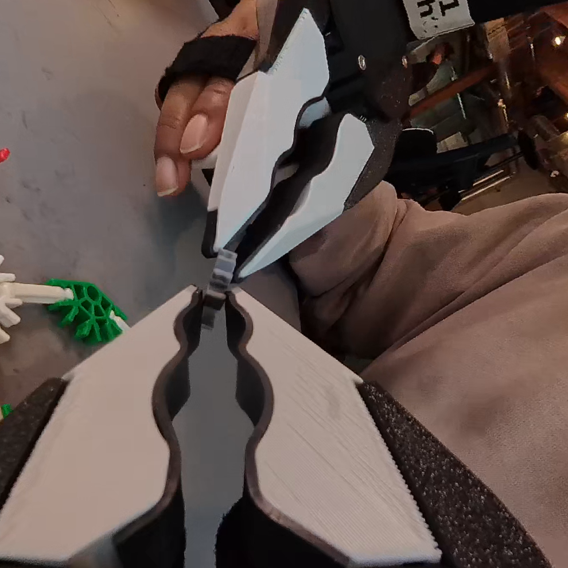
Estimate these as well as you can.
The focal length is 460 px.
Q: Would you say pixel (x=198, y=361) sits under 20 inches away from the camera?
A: Yes
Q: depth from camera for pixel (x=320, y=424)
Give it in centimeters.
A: Looks like 8 centimeters.
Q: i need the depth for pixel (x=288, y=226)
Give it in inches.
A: Roughly 7 inches from the viewpoint.
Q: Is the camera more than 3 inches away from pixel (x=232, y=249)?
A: Yes
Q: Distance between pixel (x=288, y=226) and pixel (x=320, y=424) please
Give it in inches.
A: 4 inches or so.
